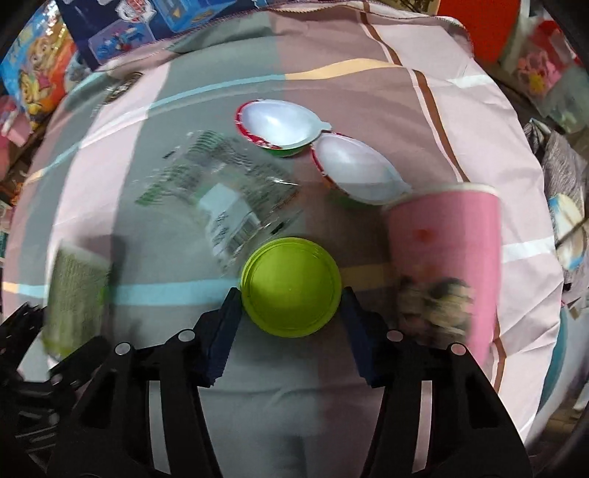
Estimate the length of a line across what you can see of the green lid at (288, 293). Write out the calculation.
Physical span: about 5.6 cm
Edge pixels: (278, 336), (302, 238)
Apparent span = sqrt((302 - 278)^2 + (336 - 238)^2) = 101 px
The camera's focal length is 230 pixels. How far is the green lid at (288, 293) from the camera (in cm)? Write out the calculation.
Distance = focal length * physical span / apparent span = 230 * 5.6 / 101 = 12.8 cm
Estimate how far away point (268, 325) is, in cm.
11.7
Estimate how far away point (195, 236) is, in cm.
14.3
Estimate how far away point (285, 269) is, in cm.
12.5
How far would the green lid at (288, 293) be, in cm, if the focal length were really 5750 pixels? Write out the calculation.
Distance = focal length * physical span / apparent span = 5750 * 5.6 / 101 = 318.8 cm
